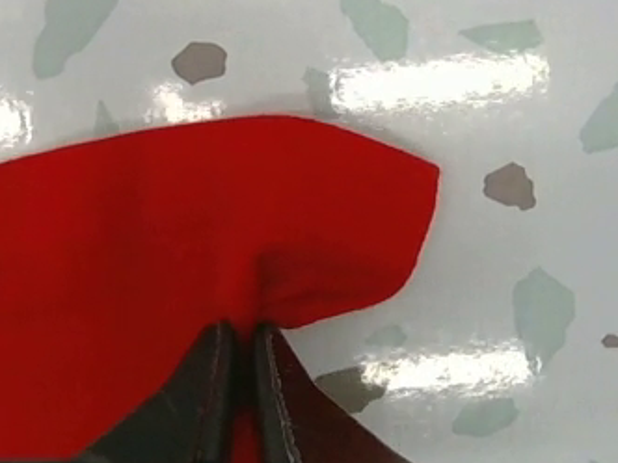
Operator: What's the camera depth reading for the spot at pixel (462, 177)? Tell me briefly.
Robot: The depth of the spot at pixel (462, 177) is 5.8 inches.
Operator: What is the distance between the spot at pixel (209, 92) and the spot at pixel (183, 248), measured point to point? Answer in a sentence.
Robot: The Euclidean distance from the spot at pixel (209, 92) to the spot at pixel (183, 248) measures 1.2 inches.
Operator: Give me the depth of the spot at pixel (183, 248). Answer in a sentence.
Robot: The spot at pixel (183, 248) is at a depth of 5.7 inches.
